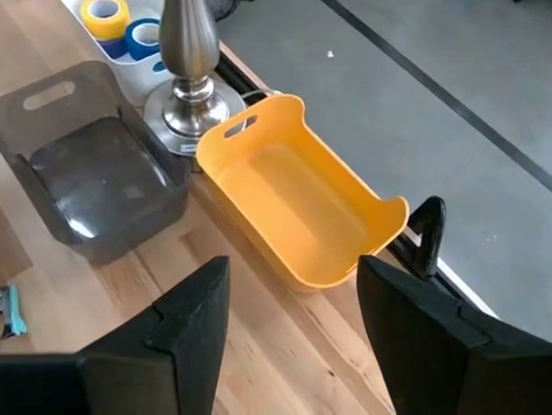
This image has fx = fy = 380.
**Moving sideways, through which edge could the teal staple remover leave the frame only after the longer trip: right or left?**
right

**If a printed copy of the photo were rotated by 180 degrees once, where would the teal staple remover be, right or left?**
right

